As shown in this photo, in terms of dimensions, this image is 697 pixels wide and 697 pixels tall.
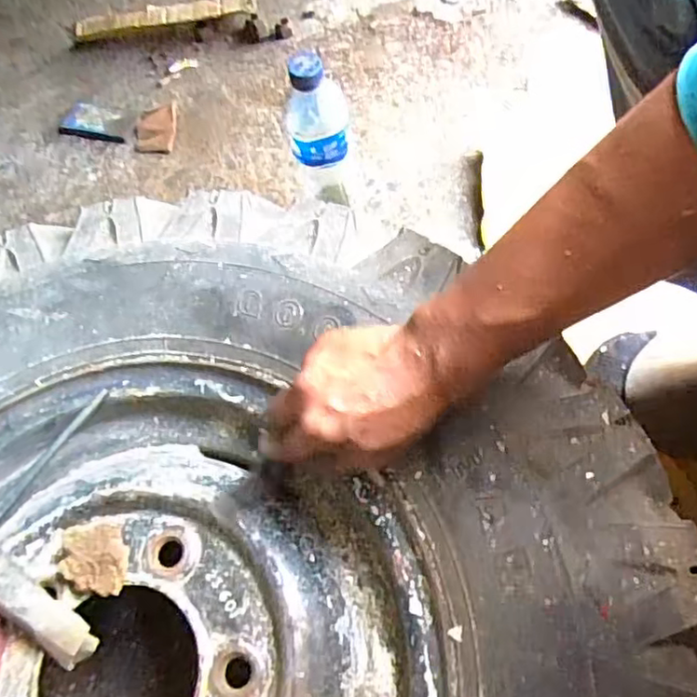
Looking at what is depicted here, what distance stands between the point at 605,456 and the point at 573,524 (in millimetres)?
54

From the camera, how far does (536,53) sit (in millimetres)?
862

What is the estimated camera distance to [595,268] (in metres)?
0.34

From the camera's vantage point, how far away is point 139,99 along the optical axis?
0.91m

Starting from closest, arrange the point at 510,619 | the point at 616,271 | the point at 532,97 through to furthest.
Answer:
the point at 616,271, the point at 510,619, the point at 532,97

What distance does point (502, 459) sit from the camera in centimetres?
41.8

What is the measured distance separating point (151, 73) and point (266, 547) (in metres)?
0.75

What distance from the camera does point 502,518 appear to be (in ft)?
1.32

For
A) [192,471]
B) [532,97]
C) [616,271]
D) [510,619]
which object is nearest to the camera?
[616,271]

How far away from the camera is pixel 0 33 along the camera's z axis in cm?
93.4

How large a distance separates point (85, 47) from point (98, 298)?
597mm

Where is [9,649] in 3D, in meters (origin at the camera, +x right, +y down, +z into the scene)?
(-0.234, 0.207, 0.447)

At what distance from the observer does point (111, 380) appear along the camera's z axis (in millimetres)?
517

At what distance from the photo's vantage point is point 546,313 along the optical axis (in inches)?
13.92

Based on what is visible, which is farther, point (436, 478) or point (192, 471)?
point (192, 471)

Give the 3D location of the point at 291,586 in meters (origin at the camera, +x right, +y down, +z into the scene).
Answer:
(-0.039, 0.160, 0.436)

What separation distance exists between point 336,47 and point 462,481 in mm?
716

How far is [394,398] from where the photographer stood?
390 millimetres

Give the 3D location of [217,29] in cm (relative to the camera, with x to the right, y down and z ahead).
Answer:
(-18.8, -45.9, 93.3)

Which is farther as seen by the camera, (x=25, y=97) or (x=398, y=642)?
(x=25, y=97)

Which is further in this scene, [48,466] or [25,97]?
[25,97]

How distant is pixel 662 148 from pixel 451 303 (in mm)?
134

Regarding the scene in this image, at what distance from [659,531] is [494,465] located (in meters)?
0.11
